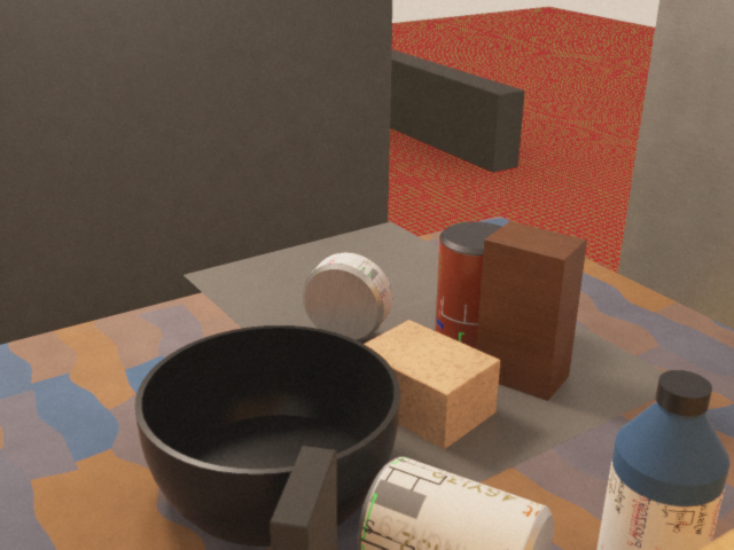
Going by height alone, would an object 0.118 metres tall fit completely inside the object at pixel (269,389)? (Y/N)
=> N
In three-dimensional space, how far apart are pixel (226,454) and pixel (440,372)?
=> Around 0.184 metres
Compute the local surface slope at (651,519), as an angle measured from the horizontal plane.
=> Around 90 degrees
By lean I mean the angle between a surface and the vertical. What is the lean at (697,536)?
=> Around 0 degrees
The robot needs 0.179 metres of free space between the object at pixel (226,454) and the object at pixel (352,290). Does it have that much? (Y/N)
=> N
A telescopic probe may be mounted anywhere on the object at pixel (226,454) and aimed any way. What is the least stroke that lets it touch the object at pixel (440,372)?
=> Around 0.023 metres
